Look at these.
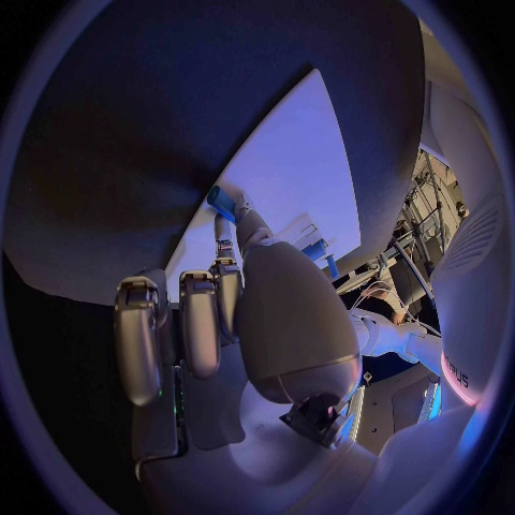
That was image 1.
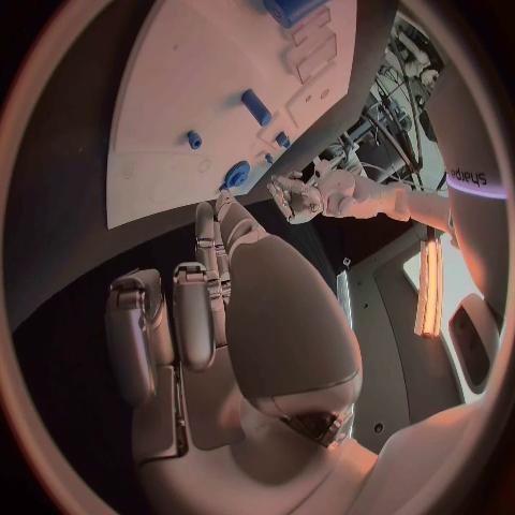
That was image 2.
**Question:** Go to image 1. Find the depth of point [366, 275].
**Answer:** It's 52.9 in away.

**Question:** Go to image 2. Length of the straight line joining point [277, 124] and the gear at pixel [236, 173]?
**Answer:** Roughly 4.4 in in a straight line.

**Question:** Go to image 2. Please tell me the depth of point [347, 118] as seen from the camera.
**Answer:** Roughly 15.1 in from the viewpoint.

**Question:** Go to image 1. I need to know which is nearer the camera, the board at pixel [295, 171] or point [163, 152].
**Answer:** Pretty sure it's point [163, 152].

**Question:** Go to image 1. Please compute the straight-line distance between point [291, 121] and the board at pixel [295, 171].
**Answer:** approx 1.6 in

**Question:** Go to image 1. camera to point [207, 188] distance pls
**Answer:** It's about 4.5 in away.

